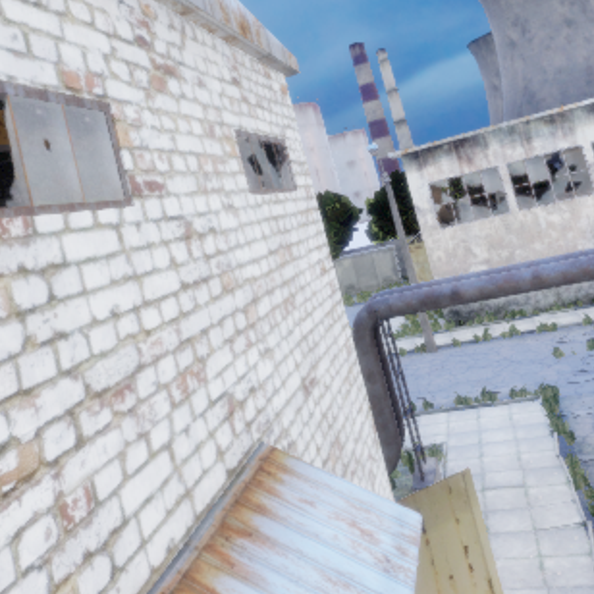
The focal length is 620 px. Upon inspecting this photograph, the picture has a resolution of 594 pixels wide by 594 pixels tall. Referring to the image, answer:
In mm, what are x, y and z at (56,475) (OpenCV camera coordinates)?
(-1630, 1162, 4282)

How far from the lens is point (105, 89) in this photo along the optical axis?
18.5 feet

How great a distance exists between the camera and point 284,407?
8794mm

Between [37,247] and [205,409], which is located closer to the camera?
[37,247]

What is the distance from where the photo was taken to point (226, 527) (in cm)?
612

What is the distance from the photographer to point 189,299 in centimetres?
663

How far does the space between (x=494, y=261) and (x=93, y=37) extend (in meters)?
31.1

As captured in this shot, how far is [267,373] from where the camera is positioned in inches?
331

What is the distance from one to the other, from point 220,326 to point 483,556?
455 centimetres

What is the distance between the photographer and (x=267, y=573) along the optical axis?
18.9ft

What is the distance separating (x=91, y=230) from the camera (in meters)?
5.08

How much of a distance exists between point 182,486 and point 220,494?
0.79 meters

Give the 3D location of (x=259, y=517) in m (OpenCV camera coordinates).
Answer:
(-0.40, 2.06, 6.42)

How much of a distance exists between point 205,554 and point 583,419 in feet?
56.6

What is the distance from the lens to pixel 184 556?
558 cm

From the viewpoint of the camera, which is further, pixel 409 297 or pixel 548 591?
pixel 409 297

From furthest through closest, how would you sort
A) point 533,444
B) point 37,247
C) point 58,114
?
point 533,444, point 58,114, point 37,247

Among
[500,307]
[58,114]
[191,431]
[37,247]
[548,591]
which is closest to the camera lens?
[37,247]

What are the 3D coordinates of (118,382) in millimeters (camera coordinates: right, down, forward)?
(-1478, 667, 5132)

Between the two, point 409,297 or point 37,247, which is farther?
point 409,297

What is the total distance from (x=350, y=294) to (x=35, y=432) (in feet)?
172

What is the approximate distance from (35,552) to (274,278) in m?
5.94

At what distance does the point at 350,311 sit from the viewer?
48.6 metres
